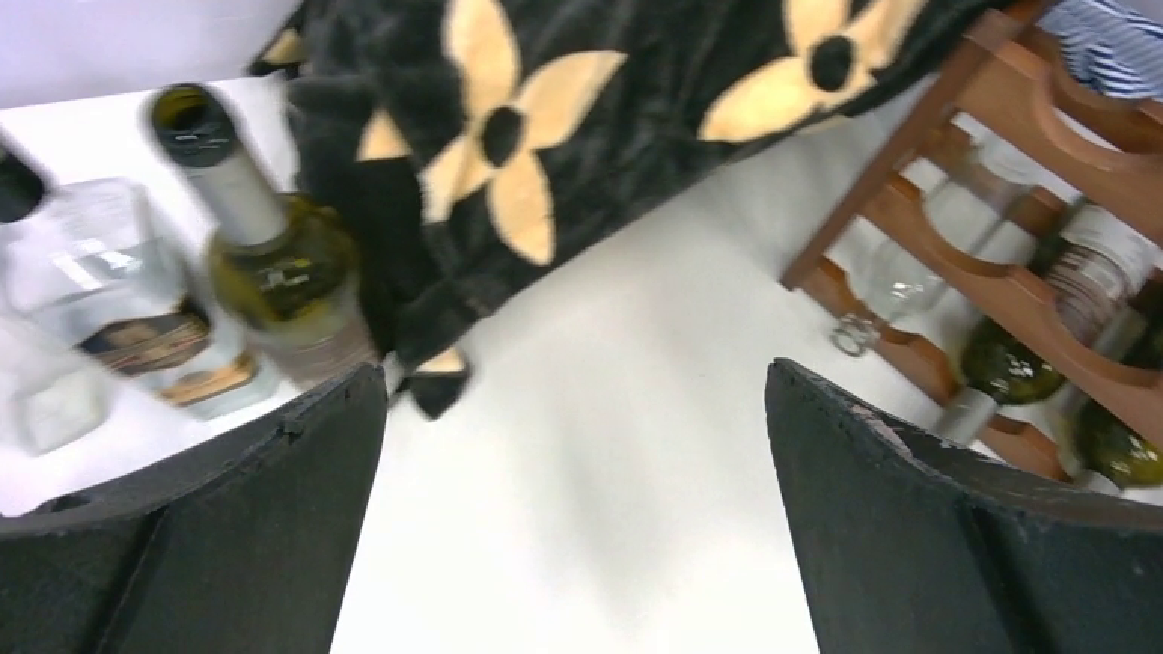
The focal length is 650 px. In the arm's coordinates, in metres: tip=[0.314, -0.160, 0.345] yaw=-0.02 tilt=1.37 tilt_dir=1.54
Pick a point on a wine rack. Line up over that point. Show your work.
Wine rack: pixel (1005, 82)
Going straight down, the gripper lands at: (542, 552)
Gap right in the image ≈ 0.220 m
Gap up in the image ≈ 0.189 m
Image right, in the arm's axes = (cos(yaw), sin(yaw)) = (cos(-0.02), sin(-0.02)) = (1.000, -0.020)
Image up, in the arm's axes = (-sin(yaw), cos(yaw)) = (0.020, 1.000)
Move = gap right × image right + gap up × image up = 0.220 × (1.000, -0.020) + 0.189 × (0.020, 1.000) = (0.224, 0.185) m
Goal = tip + move = (0.314, -0.160) + (0.224, 0.185) = (0.538, 0.025) m
Length of the move = √(0.224² + 0.185²) = 0.291 m
Lined up before moving (within 0.02 m)? 0.291 ≥ 0.02, so no
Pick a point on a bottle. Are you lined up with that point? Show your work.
Bottle: pixel (91, 278)
Going straight down, the gripper lands at: (542, 552)
Gap right in the image ≈ -0.213 m
Gap up in the image ≈ 0.094 m
Image right, in the arm's axes = (cos(yaw), sin(yaw)) = (cos(-0.02), sin(-0.02)) = (1.000, -0.020)
Image up, in the arm's axes = (-sin(yaw), cos(yaw)) = (0.020, 1.000)
Move = gap right × image right + gap up × image up = -0.213 × (1.000, -0.020) + 0.094 × (0.020, 1.000) = (-0.211, 0.098) m
Goal = tip + move = (0.314, -0.160) + (-0.211, 0.098) = (0.103, -0.062) m
Length of the move = √((-0.211)² + 0.098²) = 0.233 m
Lined up (within 0.02 m)? 0.233 ≥ 0.02, so no
